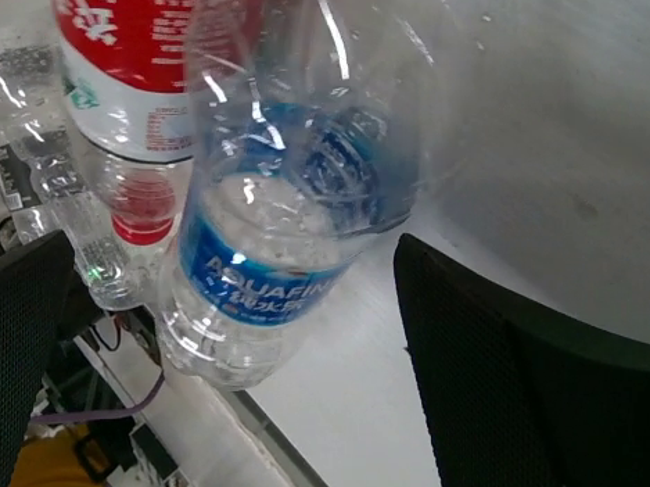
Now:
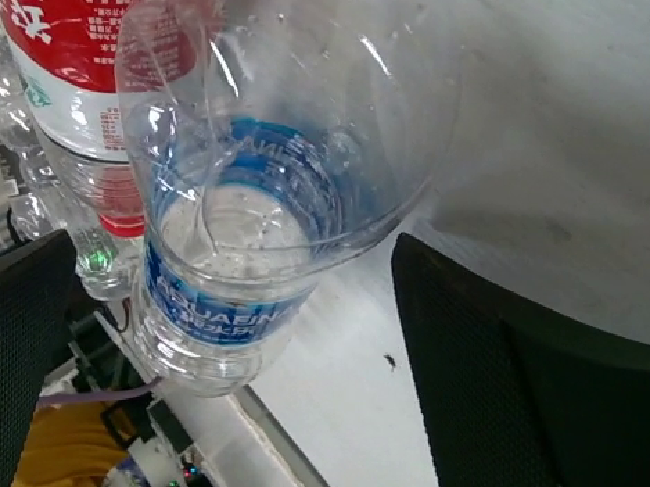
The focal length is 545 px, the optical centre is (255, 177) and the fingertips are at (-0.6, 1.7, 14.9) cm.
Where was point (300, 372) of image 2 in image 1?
[309, 373]
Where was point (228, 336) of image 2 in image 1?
[277, 314]
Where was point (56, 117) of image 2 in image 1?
[100, 118]
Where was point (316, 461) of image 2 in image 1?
[319, 468]
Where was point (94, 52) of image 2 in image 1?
[154, 52]
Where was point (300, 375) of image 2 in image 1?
[309, 376]
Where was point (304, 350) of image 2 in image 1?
[317, 349]
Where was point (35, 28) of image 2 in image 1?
[99, 30]
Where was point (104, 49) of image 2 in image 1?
[164, 49]
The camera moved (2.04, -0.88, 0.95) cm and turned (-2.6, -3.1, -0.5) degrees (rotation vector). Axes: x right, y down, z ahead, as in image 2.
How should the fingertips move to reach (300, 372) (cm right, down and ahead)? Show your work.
Match in image 1: (309, 373)
Lens distortion: small
With the camera's turn undone = (309, 373) rotated by (2.6, 3.1, 0.5) degrees = (336, 347)
Disparity in x = 336 - 300 = 36 px
Pixels from centre = 336 - 255 = 81 px
Depth = (focal length * move right - pixels from centre * move ahead) / disparity = (545 * 2.04 - 81 * 0.95) / 36 = (1111.8 - 76.95) / 36 = 1034.85 / 36 = 28.7 cm
Right of the camera = (x - centre x) * depth / focal length = (300 - 255) * 28.7 / 545 = 2.4 cm
Down from the camera = (y - centre y) * depth / focal length = (372 - 177) * 28.7 / 545 = 10.3 cm
From the fingertips = (right, down, depth) - fingertips = (2.4, 10.3, 28.7) - (-0.6, 1.7, 14.9) = (3.0, 8.6, 13.8) cm
Between the fingers? no
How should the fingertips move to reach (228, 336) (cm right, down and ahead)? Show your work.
Match in image 1: (277, 314)
Lens distortion: small
With the camera's turn undone = (277, 314) rotated by (2.6, 3.1, 0.5) degrees = (305, 289)
Disparity in x = 305 - 228 = 77 px
Pixels from centre = 305 - 255 = 50 px
Depth = (focal length * move right - pixels from centre * move ahead) / disparity = (545 * 2.04 - 50 * 0.95) / 77 = (1111.8 - 47.5) / 77 = 1064.3 / 77 = 13.8 cm
Right of the camera = (x - centre x) * depth / focal length = (228 - 255) * 13.8 / 545 = -0.7 cm
Down from the camera = (y - centre y) * depth / focal length = (336 - 177) * 13.8 / 545 = 4.0 cm
From the fingertips = (right, down, depth) - fingertips = (-0.7, 4.0, 13.8) - (-0.6, 1.7, 14.9) = (-0.1, 2.3, -1.1) cm
Between the fingers? maybe
